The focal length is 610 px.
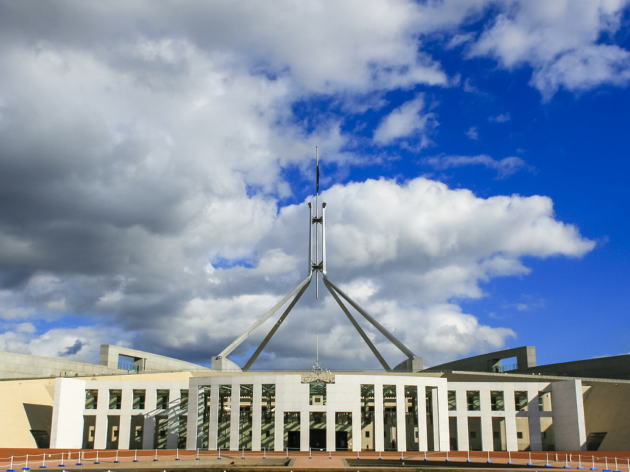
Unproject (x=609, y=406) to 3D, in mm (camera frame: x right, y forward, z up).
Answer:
(23020, 46806, -13428)

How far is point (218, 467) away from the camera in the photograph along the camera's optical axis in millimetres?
27600

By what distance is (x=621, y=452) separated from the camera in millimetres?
41956

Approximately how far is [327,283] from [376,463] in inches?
1482

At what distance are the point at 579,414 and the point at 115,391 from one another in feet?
121

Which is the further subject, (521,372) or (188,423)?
(521,372)

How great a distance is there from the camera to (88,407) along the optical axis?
49.3m

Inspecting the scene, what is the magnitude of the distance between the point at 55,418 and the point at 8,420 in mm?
3319

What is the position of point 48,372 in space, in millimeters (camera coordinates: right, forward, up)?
(-28008, 63261, -14453)

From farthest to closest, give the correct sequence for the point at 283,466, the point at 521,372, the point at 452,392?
the point at 521,372
the point at 452,392
the point at 283,466

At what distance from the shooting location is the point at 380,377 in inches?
1794

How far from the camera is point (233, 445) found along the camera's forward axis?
44.8 m

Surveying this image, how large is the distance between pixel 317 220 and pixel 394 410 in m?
23.0

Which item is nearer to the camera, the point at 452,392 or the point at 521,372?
the point at 452,392

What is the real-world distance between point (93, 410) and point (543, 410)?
3688 cm

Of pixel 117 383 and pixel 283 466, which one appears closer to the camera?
pixel 283 466

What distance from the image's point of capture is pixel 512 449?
4678 cm

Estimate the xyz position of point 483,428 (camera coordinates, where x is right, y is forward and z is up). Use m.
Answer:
(13.14, 46.70, -15.11)

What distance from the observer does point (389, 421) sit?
5374 centimetres

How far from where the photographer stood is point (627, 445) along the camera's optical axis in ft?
147

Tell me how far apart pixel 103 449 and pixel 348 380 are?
1955 centimetres

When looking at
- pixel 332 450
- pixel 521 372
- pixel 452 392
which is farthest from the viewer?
pixel 521 372

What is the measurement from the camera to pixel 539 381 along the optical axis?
49.0m
